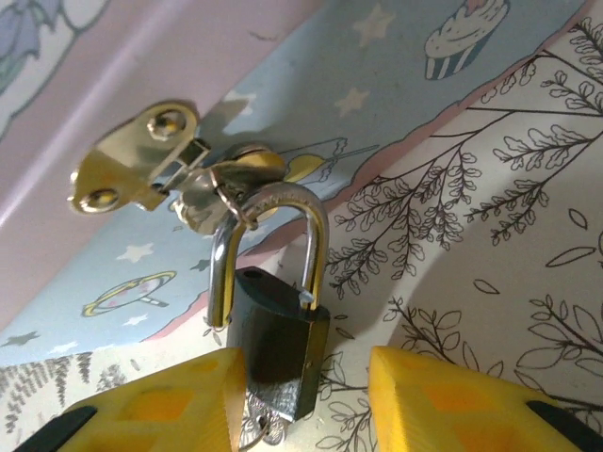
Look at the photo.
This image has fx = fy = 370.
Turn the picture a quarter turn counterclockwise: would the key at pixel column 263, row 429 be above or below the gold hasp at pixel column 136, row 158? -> above
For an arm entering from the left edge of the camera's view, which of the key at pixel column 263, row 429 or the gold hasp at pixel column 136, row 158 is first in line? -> the gold hasp
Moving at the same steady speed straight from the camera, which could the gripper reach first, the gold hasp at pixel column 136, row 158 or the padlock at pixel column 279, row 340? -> the gold hasp
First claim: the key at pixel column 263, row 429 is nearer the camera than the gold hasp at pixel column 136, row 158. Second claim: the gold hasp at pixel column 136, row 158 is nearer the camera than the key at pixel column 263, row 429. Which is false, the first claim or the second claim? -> the first claim
